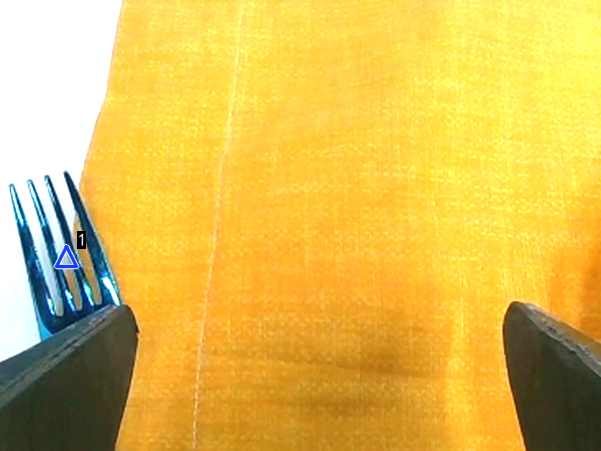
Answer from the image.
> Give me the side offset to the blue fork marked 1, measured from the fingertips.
About 7.5 centimetres to the left, I think.
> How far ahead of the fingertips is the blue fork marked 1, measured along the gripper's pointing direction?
About 3.8 centimetres.
